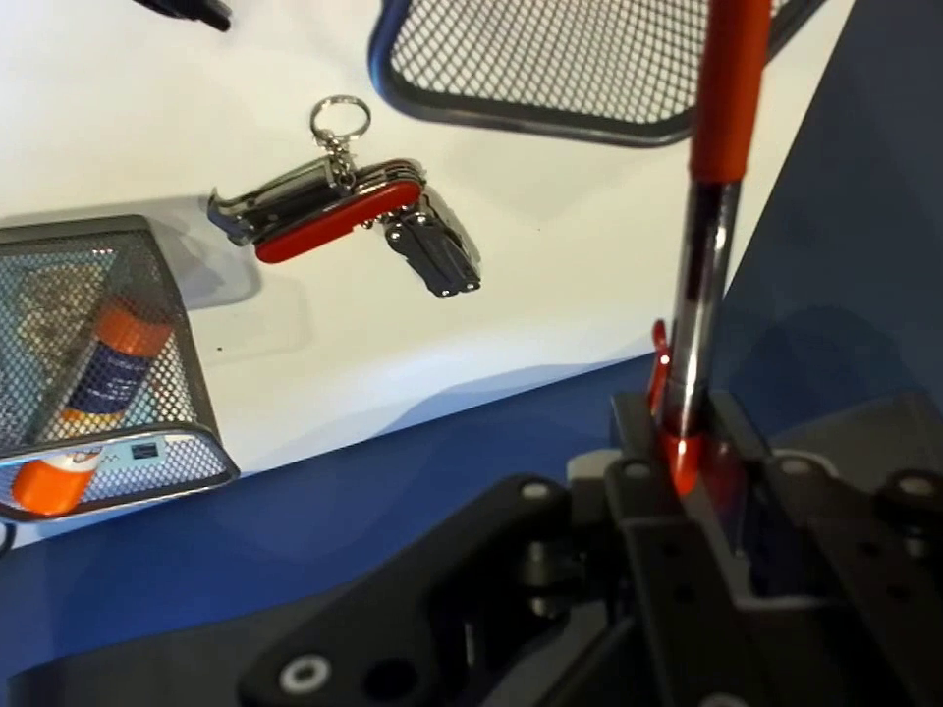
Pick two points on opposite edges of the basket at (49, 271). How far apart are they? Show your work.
True size ≈ 13.7 cm
Edges: (45, 225), (82, 515)
Size in the image = √((82 - 45)² + (515 - 225)²) = 292 px
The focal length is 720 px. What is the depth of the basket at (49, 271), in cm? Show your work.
Depth = focal length · true size / size in the image = 720 · 13.7 / 292 = 33.8 cm
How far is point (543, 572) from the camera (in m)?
0.12
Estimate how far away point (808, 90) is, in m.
0.39
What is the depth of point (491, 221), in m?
0.42
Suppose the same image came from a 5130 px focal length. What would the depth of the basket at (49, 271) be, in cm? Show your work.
Depth = focal length · true size / size in the image = 5130 · 13.7 / 292 = 240.7 cm
